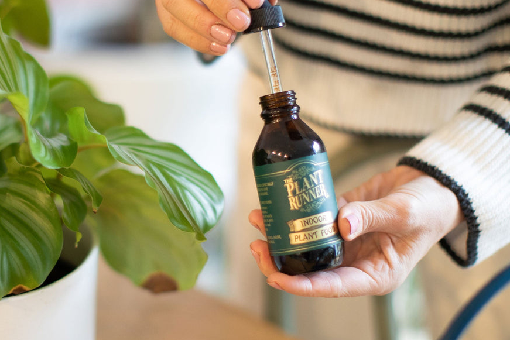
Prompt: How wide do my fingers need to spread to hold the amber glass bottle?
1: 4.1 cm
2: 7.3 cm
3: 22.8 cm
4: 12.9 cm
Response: 1

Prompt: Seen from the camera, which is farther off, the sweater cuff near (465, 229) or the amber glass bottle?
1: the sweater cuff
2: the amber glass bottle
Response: 1

